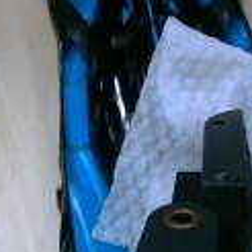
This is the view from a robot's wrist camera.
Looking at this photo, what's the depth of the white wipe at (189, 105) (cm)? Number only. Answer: 9.4
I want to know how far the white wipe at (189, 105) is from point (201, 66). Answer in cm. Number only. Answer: 1.0
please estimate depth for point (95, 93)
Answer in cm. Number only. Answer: 13.6
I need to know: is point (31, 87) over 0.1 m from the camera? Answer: yep
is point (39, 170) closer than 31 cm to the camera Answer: yep
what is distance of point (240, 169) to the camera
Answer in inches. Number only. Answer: 2.8
